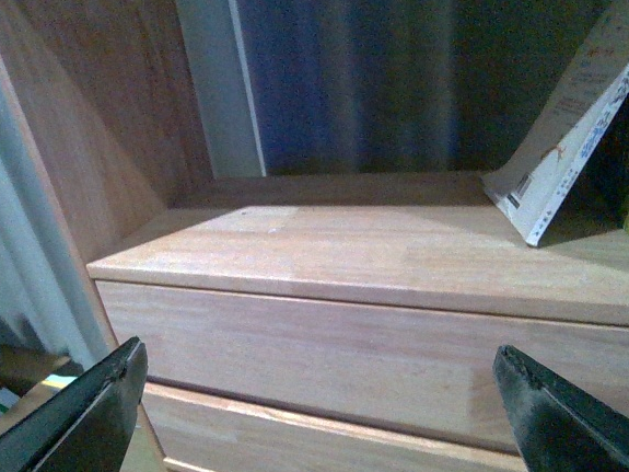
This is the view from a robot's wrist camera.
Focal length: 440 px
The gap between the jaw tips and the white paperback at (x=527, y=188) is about 0.387 meters.
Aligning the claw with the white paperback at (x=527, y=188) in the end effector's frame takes 0.222 meters right and 0.071 meters down.
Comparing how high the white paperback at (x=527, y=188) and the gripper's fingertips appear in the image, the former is higher.
